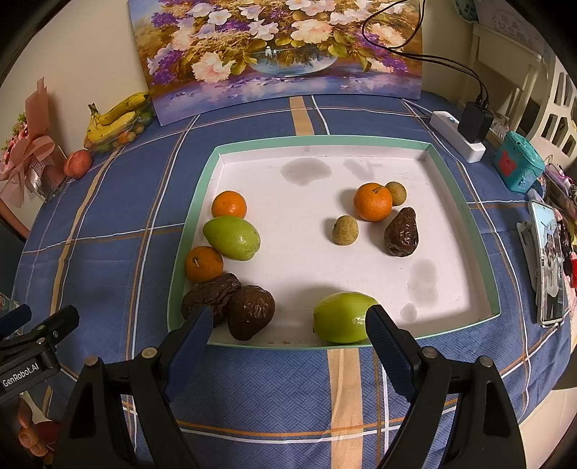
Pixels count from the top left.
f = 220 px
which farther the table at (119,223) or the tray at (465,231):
The table.
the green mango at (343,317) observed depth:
13.8 centimeters.
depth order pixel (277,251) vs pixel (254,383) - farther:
Pixel (277,251).
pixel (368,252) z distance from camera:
19.5 centimeters.
